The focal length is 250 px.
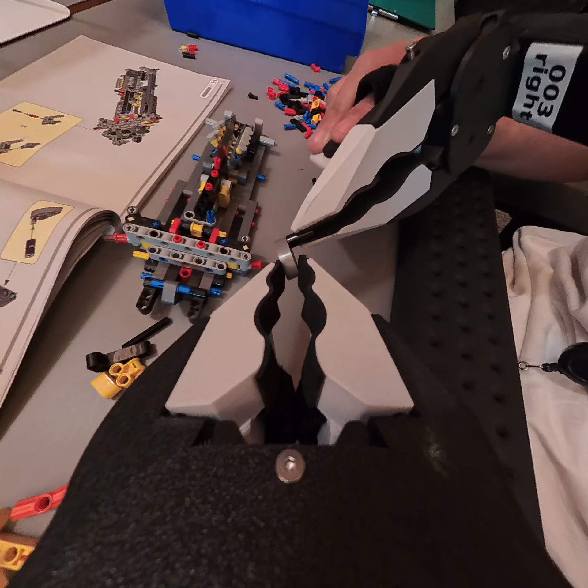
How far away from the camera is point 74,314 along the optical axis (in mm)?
163

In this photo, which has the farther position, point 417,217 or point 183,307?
point 417,217

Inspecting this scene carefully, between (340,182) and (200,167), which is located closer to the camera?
(340,182)

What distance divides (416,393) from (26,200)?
0.252 m

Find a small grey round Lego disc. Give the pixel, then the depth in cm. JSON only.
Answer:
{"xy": [287, 260], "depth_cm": 14.0}

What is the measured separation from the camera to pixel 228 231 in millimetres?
206

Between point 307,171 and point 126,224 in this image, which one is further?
point 307,171

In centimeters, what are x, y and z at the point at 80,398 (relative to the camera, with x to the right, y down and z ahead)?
(-12.4, 6.0, 14.3)

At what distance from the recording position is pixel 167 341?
6.52 inches

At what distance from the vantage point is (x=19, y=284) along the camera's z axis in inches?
5.76

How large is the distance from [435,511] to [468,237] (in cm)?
25.7

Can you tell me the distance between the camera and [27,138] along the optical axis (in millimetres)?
218

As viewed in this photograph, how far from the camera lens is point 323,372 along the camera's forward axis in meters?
0.073

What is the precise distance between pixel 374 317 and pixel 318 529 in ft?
0.228

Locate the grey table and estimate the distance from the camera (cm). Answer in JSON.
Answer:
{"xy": [63, 366], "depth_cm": 14.9}

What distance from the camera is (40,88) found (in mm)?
254

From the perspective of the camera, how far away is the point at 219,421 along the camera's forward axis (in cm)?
6.2

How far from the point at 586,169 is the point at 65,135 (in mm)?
523

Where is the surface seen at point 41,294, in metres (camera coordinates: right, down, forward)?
(-0.148, 0.000, 0.145)

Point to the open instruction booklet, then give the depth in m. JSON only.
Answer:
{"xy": [95, 121], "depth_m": 0.246}
